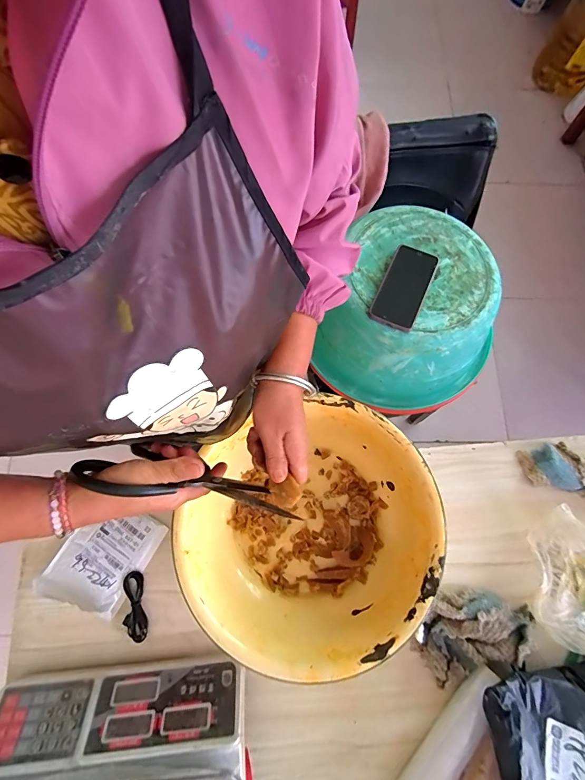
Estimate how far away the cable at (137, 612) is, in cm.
53.8
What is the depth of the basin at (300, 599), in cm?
52.5
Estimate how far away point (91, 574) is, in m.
0.535
